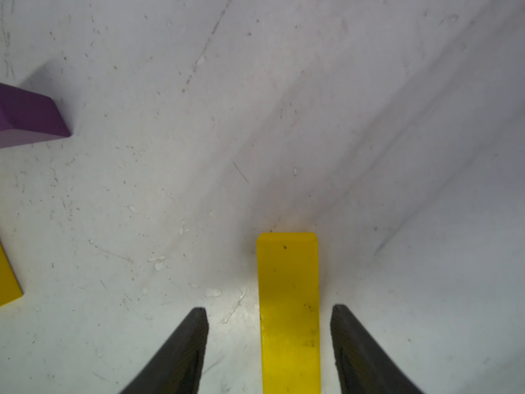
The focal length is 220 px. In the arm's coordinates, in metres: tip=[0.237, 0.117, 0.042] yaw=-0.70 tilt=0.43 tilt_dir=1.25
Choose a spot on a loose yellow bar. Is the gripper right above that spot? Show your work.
Loose yellow bar: at (288, 307)
Spot straight below the gripper: (273, 299)
Error right in the image ≈ 0.007 m
Error up in the image ≈ -0.003 m
Image right, in the arm's axes = (cos(yaw), sin(yaw)) = (cos(-0.70), sin(-0.70)) = (0.765, -0.644)
Image up, in the arm's axes = (-sin(yaw), cos(yaw)) = (0.644, 0.765)
Move = error right × image right + error up × image up = 0.007 × (0.765, -0.644) + (-0.003) × (0.644, 0.765) = (0.003, -0.007) m
Target = tip + move = (0.237, 0.117) + (0.003, -0.007) = (0.240, 0.110) m
Length of the move = √(0.003² + (-0.007)²) = 0.008 m
Lined up (within 0.02 m)? 0.008 < 0.02, so yes
